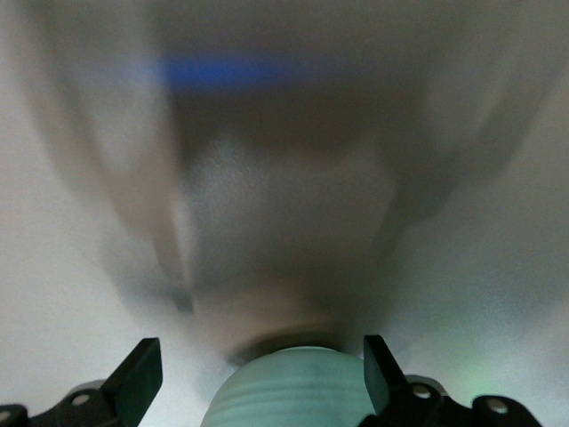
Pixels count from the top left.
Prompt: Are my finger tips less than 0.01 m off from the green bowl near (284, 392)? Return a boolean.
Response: False

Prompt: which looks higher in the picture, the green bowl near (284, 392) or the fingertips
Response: The fingertips

